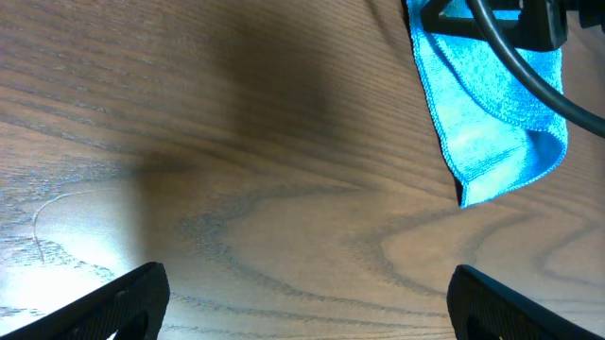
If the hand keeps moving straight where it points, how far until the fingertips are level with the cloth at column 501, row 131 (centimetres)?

Approximately 17.9 centimetres.

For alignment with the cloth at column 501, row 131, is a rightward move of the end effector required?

Yes.

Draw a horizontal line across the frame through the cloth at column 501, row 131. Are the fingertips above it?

No.

